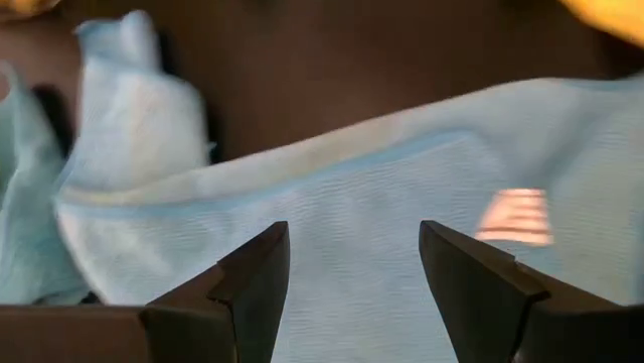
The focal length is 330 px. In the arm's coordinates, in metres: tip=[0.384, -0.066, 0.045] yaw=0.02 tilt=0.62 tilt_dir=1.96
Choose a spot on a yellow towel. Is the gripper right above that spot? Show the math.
Yellow towel: at (618, 24)
Spot straight below the gripper: (368, 245)
Offset right in the image ≈ 0.106 m
Offset up in the image ≈ 0.089 m
Image right, in the arm's axes = (cos(yaw), sin(yaw)) = (cos(0.02), sin(0.02)) = (1.000, 0.020)
Image up, in the arm's axes = (-sin(yaw), cos(yaw)) = (-0.020, 1.000)
Move = offset right · image right + offset up · image up = 0.106 · (1.000, 0.020) + 0.089 · (-0.020, 1.000) = (0.104, 0.091) m
New position = tip + move = (0.384, -0.066) + (0.104, 0.091) = (0.488, 0.025) m
Distance to move = √(0.104² + 0.091²) = 0.138 m
Lined up (within 0.02 m)? 0.138 ≥ 0.02, so no
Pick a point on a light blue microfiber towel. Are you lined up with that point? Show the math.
Light blue microfiber towel: at (159, 211)
Spot straight below the gripper: (368, 245)
Offset right in the image ≈ -0.098 m
Offset up in the image ≈ 0.017 m
Image right, in the arm's axes = (cos(yaw), sin(yaw)) = (cos(0.02), sin(0.02)) = (1.000, 0.020)
Image up, in the arm's axes = (-sin(yaw), cos(yaw)) = (-0.020, 1.000)
Move = offset right · image right + offset up · image up = -0.098 · (1.000, 0.020) + 0.017 · (-0.020, 1.000) = (-0.098, 0.015) m
New position = tip + move = (0.384, -0.066) + (-0.098, 0.015) = (0.286, -0.051) m
Distance to move = √((-0.098)² + 0.015²) = 0.099 m
Lined up (within 0.02 m)? 0.099 ≥ 0.02, so no
